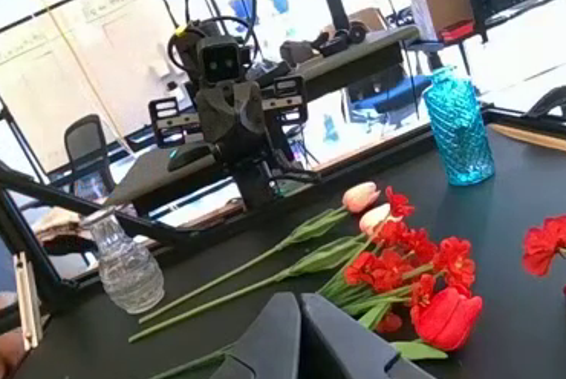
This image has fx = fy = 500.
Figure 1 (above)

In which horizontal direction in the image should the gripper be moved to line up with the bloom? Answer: right
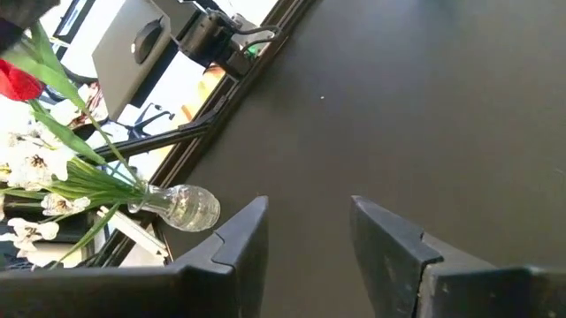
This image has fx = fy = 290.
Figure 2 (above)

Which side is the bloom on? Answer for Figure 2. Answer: left
